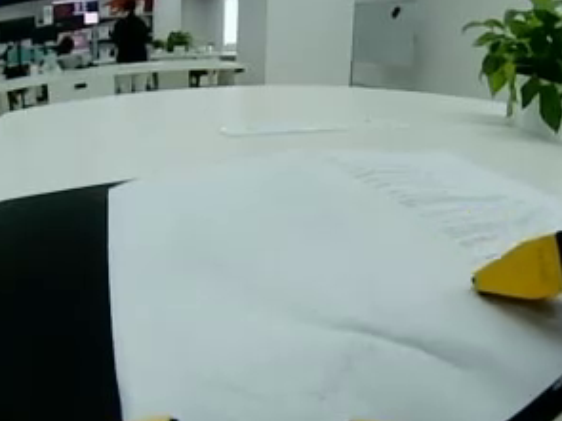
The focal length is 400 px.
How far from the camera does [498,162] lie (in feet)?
1.534

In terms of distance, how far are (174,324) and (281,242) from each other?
0.287 feet

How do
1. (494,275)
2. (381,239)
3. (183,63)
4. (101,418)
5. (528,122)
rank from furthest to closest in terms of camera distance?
1. (183,63)
2. (528,122)
3. (381,239)
4. (494,275)
5. (101,418)

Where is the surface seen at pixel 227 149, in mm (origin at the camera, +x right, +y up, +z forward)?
(-59, 69, 442)

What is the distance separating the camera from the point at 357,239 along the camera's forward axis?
23.5 cm

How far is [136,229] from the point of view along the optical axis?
0.814ft

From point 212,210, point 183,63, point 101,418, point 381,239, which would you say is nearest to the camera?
point 101,418

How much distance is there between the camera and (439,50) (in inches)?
113.53

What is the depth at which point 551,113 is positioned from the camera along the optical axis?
680 millimetres

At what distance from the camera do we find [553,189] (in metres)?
0.389

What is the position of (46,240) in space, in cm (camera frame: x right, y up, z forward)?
(-15.4, -1.8, 23.2)

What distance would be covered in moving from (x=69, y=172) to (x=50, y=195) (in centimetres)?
6.3

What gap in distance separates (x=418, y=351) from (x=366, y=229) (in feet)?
0.357

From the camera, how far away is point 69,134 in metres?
0.535

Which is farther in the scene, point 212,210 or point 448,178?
point 448,178

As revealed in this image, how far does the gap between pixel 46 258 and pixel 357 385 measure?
0.191 m

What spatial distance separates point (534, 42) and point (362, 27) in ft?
10.048

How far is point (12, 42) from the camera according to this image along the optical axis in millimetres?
4126

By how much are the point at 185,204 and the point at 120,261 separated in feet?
0.267

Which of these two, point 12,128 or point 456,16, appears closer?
point 12,128

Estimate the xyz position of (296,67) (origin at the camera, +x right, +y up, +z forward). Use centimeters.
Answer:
(12.0, 106.6, 285.9)

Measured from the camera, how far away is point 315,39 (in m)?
2.834

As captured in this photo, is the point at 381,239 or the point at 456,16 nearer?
the point at 381,239
